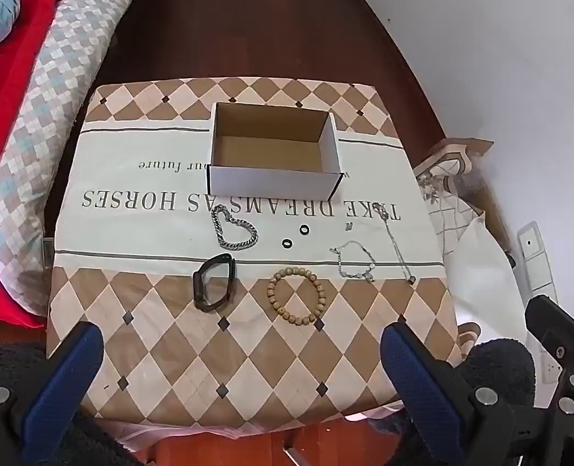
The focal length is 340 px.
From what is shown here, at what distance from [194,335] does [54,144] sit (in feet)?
1.407

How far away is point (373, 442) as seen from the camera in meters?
0.755

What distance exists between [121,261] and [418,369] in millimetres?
406

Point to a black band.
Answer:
(212, 282)

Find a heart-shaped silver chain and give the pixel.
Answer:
(234, 228)

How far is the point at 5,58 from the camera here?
1.532 feet

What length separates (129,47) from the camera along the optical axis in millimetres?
1244

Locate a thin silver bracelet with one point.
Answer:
(356, 261)

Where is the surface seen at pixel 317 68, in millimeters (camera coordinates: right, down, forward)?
(149, -717, 1361)

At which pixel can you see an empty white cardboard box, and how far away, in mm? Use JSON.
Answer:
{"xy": [273, 148], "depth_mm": 529}

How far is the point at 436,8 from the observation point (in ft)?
3.564

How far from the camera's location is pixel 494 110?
90.9cm

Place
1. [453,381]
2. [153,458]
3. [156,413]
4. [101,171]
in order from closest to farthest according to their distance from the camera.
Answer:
[453,381]
[156,413]
[101,171]
[153,458]

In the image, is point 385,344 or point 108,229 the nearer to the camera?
point 385,344

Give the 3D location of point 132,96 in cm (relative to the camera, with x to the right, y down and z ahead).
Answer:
(-27.6, -25.0, 53.3)

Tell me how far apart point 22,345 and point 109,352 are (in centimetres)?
14.0

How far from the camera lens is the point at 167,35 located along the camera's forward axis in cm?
131.9

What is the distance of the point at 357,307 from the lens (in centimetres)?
44.2

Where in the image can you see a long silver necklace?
[397, 245]

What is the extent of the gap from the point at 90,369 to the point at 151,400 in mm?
309

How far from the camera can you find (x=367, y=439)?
2.485 ft

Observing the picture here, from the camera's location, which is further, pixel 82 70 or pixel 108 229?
pixel 82 70

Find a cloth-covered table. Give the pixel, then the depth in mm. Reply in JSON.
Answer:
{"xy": [182, 363], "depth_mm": 367}
